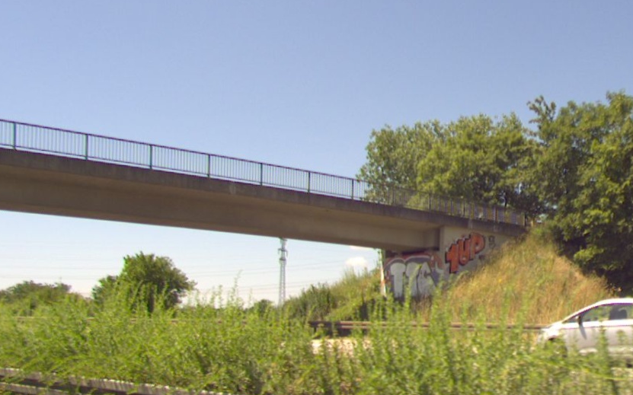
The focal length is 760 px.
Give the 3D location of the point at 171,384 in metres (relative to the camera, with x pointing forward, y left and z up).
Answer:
(8.36, 1.52, -1.95)

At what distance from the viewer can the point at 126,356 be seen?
315 inches

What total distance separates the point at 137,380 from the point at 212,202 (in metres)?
27.2

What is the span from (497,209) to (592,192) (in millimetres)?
14915

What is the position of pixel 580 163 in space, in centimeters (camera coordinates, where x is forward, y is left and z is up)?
(3868, -1376, 187)

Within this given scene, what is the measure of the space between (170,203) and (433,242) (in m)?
14.0

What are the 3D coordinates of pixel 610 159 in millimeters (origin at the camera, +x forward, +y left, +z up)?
(36970, -14767, 2013)

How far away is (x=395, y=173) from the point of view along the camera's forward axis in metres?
62.0

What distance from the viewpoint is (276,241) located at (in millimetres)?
39707

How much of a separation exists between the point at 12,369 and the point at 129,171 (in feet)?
71.8

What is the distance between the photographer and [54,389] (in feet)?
31.4

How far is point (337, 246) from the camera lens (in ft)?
134

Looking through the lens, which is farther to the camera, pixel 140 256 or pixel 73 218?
pixel 140 256

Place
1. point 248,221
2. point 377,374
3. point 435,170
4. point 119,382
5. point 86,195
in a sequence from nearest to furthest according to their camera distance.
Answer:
point 377,374 < point 119,382 < point 86,195 < point 248,221 < point 435,170

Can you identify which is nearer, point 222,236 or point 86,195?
point 86,195

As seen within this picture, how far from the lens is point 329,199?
36.6 meters

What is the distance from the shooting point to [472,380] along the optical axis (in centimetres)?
472

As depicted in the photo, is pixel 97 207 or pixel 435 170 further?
pixel 435 170

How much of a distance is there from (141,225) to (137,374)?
92.2 ft

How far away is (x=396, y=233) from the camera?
4090 cm

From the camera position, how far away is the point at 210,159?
34139 millimetres

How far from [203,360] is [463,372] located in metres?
3.12

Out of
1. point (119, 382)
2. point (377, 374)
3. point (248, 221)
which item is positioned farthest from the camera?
point (248, 221)
